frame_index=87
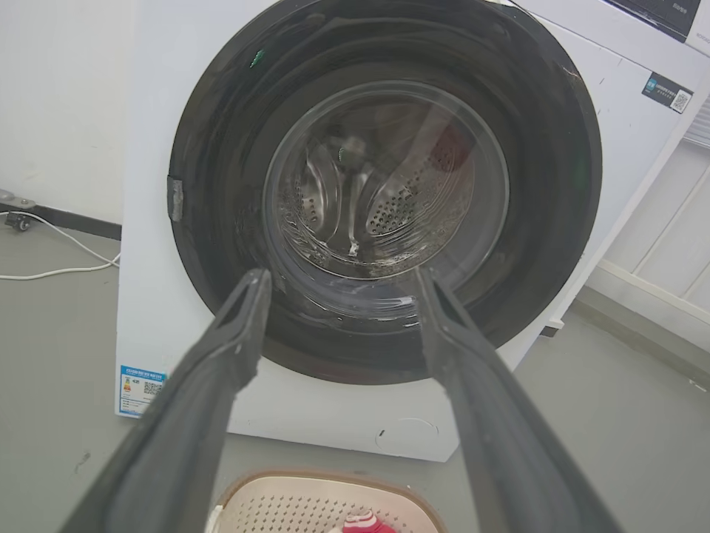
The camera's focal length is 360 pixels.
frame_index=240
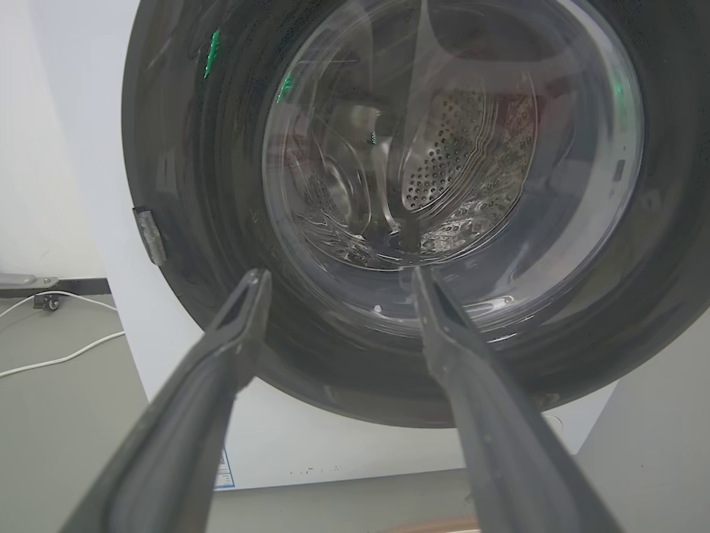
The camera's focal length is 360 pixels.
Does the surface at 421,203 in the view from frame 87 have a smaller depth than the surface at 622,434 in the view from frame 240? Yep
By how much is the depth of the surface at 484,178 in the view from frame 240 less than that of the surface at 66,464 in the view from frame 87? 13.7 cm
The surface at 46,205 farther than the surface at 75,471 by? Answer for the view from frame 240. 27.8 cm
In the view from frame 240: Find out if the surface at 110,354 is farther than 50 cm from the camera Yep
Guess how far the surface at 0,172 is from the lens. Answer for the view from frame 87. 91.4 cm
